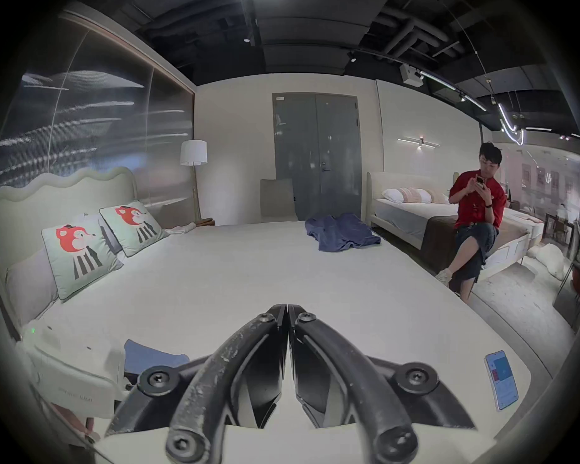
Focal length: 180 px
Operator: For the log: distance between point (x=321, y=385) and point (x=337, y=294)? Use inches. A rough figure will do. Just the number.
Robot: 17
Operator: Point (x=332, y=180) and point (x=348, y=253): distance? Use inches. A rough figure will do. Just the number.
Robot: 91
Operator: Taking point (x=321, y=385) as the closer one, how much farther is point (x=374, y=123)? Use inches. A rough figure will do. Just the number.
Robot: 96
Operator: Tell me the distance from the camera to point (x=337, y=294). Use inches. A rough figure will do. Just the number.
Robot: 19
Operator: is point (x=332, y=180) further away than 250 inches from cam
(yes/no)
Robot: No.
